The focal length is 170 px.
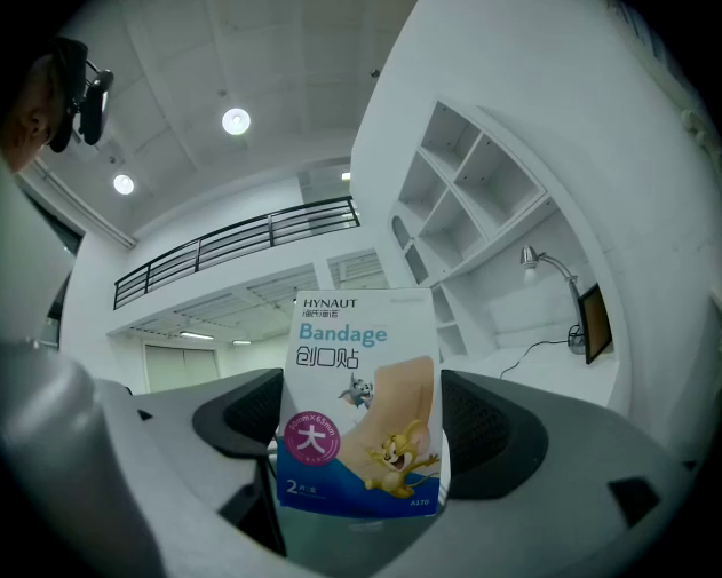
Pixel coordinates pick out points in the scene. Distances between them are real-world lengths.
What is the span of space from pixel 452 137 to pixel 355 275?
309.2 cm

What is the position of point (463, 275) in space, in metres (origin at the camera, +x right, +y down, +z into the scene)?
(0.623, -0.082, 0.951)

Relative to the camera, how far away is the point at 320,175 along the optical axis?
4094 mm

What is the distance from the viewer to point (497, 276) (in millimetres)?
784

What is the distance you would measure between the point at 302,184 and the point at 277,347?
221.41 inches

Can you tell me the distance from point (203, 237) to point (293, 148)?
282.2 cm

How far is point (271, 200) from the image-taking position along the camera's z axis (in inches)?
120.06

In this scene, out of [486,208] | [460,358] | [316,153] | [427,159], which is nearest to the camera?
[486,208]

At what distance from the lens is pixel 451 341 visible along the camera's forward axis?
42.08 inches

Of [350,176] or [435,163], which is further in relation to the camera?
[350,176]

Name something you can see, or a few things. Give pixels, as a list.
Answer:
- small blue-and-white bandage box [362, 402]

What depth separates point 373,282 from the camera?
4657 mm

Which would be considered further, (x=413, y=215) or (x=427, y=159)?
(x=413, y=215)

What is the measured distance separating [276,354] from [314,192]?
5.703 metres

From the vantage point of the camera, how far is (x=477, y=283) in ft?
3.035

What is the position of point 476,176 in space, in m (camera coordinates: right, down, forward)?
(0.516, -0.496, 0.598)

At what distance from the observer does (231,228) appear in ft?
8.484

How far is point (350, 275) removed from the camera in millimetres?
3551
